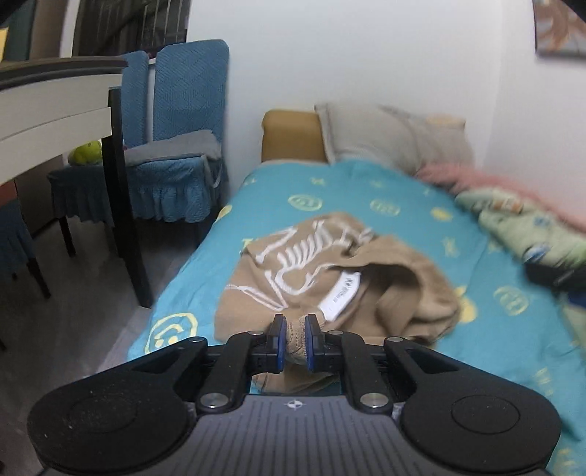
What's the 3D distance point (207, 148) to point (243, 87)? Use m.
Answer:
approx. 0.379 metres
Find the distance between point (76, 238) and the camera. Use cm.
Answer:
approx. 107.5 centimetres
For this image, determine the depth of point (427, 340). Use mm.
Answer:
approx. 263 millimetres
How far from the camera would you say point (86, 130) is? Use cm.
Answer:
approx. 40.5 centimetres
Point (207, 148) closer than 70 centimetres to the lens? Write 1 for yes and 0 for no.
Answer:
0
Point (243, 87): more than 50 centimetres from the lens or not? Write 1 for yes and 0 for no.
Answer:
1
